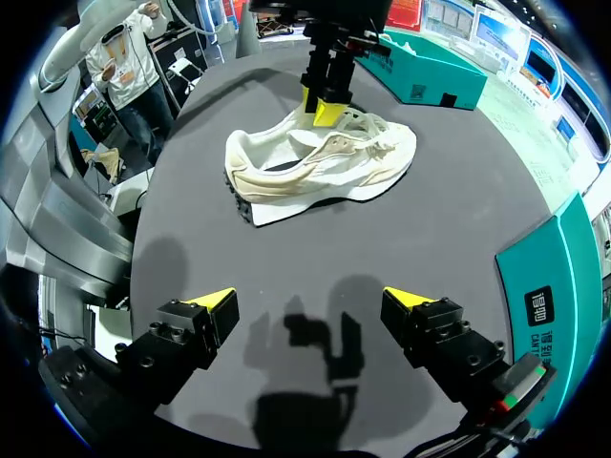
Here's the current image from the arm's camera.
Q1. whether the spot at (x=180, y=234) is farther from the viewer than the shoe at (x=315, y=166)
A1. Yes

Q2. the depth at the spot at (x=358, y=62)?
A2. 55.3 cm

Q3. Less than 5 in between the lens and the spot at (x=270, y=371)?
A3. No

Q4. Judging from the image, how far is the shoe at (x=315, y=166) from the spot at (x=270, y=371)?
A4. 24.4 cm

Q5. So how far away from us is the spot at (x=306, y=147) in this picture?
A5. 22.3 cm

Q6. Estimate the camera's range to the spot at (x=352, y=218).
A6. 27.3 cm

